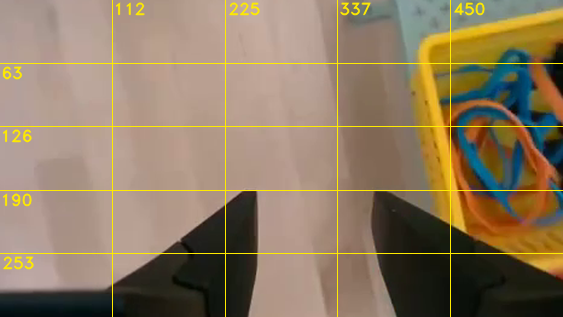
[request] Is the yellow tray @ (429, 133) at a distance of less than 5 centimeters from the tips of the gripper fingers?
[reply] no
